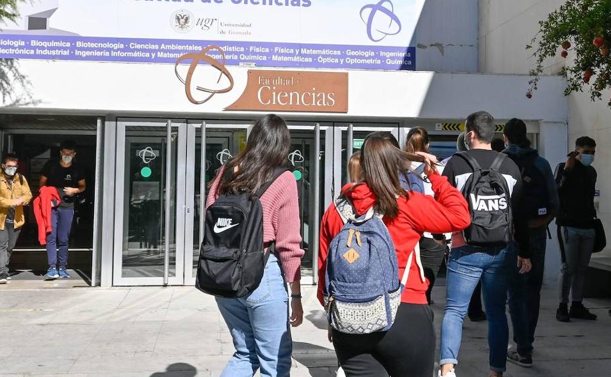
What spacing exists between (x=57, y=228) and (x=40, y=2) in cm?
422

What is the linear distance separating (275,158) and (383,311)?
1.05 meters

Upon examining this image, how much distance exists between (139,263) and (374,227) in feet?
24.1

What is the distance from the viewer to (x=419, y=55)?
1323cm

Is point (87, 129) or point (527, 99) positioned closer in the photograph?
point (527, 99)

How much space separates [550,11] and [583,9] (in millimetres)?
5048

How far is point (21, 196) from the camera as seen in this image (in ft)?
32.4

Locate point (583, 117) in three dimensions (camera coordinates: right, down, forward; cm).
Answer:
(385, -98, 998)

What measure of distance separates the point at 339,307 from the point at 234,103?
6.97m

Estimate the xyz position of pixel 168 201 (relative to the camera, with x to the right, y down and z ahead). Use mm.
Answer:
(-1854, 180, 9602)

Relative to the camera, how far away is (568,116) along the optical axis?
1031 centimetres

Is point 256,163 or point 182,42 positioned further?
point 182,42

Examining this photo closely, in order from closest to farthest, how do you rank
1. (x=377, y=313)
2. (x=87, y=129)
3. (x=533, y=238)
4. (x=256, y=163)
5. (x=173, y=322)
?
(x=377, y=313)
(x=256, y=163)
(x=533, y=238)
(x=173, y=322)
(x=87, y=129)

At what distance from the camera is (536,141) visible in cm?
1043

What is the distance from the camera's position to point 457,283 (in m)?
4.50

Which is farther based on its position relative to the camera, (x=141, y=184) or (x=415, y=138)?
(x=141, y=184)

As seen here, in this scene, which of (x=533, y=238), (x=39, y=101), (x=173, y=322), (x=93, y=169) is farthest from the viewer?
(x=93, y=169)

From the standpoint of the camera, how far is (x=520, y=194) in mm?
4722

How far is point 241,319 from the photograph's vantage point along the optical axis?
356cm

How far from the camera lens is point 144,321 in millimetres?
7424

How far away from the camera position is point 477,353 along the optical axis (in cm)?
605

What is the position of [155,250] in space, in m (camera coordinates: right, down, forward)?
(-2.06, 0.85, 9.70)

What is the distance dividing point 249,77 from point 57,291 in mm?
3793
